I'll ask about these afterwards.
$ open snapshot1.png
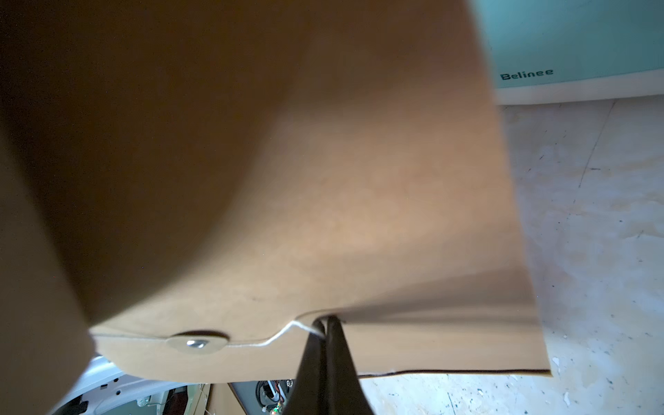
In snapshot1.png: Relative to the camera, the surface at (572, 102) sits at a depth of 0.25 meters.
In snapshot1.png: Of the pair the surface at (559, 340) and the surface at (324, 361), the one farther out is the surface at (559, 340).
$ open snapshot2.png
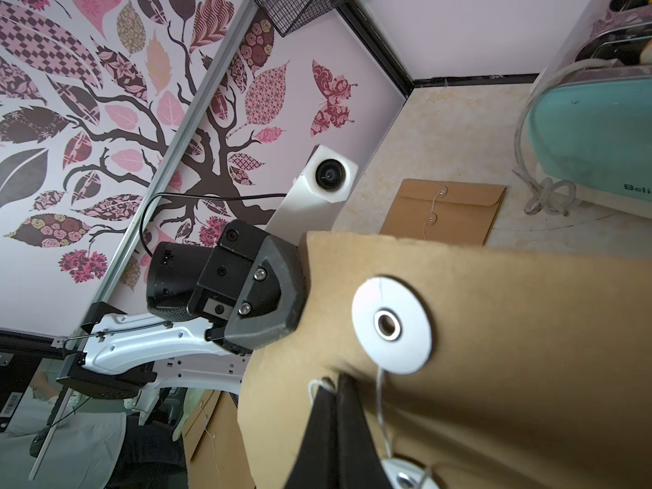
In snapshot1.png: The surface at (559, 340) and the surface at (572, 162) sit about 0.17 meters from each other.
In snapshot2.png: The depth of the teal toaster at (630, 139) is 0.25 meters.
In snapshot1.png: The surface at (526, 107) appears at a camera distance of 0.29 meters.
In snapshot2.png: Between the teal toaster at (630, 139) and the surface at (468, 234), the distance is 0.25 meters.
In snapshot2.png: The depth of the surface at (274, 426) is 0.15 meters.
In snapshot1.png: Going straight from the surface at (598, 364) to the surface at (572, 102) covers 0.24 meters.
